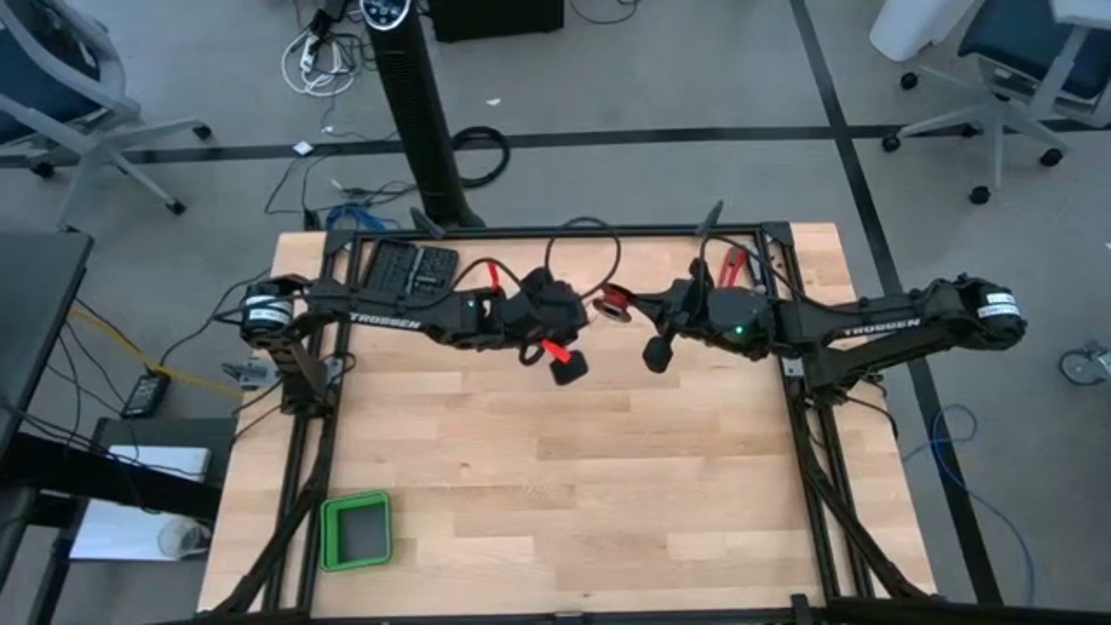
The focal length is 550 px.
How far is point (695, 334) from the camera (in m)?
0.82
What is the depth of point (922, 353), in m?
0.80
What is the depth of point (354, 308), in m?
0.69
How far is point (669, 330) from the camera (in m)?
0.83
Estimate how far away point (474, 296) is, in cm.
77.2
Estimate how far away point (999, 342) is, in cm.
70.6
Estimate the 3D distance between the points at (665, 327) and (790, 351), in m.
0.18
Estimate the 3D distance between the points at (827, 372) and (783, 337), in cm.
19.7
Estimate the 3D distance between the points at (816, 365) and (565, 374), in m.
0.42
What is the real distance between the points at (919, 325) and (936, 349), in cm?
10.8
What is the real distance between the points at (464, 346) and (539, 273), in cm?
19.2
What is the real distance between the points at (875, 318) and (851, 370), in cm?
18.1
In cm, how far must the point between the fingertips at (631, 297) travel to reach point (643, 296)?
2.4
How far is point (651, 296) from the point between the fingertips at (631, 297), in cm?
3.8
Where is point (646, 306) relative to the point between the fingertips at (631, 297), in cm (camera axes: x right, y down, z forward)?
2.0, 1.4, -3.1
